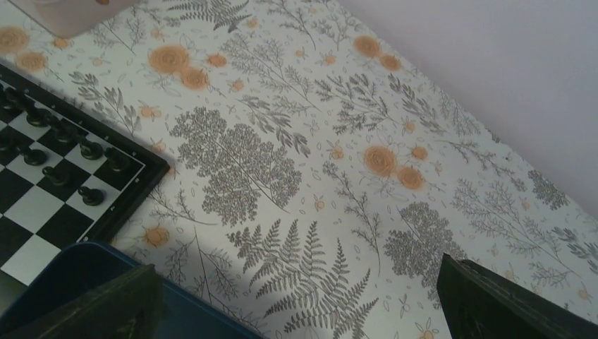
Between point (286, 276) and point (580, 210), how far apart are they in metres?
0.376

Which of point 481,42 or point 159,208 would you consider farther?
point 481,42

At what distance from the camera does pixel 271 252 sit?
293mm

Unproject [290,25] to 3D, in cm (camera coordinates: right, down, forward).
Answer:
(-1.3, -20.5, 42.0)

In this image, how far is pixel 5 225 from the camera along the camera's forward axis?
0.249m

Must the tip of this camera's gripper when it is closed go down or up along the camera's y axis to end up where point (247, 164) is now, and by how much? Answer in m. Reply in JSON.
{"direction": "up", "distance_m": 0.042}

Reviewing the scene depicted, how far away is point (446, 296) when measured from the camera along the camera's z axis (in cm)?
9.6

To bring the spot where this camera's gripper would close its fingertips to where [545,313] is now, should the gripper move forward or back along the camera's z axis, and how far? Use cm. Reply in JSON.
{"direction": "back", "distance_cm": 3.4}

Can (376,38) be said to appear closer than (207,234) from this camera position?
No

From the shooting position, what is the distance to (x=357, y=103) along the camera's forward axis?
1.262 ft

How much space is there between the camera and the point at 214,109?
0.345 m

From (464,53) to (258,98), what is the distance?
0.259 m

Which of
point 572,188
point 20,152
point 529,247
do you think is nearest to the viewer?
point 20,152

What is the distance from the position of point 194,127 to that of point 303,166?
0.416 ft

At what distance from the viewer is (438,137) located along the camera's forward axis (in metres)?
0.385

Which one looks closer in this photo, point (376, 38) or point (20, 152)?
point (20, 152)

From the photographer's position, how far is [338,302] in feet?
0.936

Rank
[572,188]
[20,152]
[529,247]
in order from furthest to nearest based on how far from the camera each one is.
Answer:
[572,188] > [529,247] > [20,152]

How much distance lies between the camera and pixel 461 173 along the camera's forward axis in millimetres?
368

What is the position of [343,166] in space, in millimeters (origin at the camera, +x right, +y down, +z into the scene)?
(49, -7, 345)

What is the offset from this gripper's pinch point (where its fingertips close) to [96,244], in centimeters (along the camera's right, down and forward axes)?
(-15.1, 1.8, 12.3)

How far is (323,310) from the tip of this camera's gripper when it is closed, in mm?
208

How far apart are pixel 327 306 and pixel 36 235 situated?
25.8 centimetres

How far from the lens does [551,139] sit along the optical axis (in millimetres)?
359

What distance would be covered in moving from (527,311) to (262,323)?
0.243 m

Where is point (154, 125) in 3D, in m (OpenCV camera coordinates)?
(-0.158, -0.050, 0.325)

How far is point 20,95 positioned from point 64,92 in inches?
1.42
